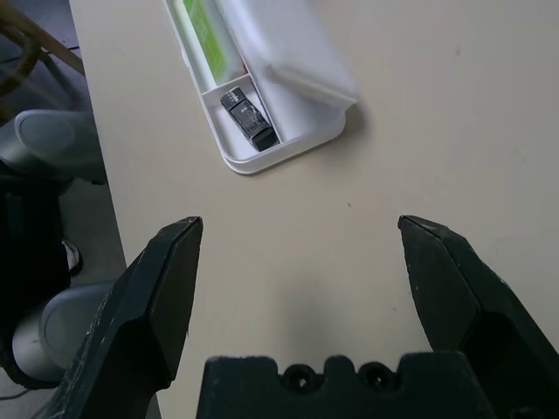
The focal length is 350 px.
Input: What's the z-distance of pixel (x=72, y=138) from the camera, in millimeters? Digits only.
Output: 430
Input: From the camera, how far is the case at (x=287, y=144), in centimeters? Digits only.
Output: 22
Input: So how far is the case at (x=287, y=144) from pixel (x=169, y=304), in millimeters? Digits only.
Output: 149
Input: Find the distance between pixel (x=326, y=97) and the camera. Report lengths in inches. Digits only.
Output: 8
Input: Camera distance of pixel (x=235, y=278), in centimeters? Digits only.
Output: 21
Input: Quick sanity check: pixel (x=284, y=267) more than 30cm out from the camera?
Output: no
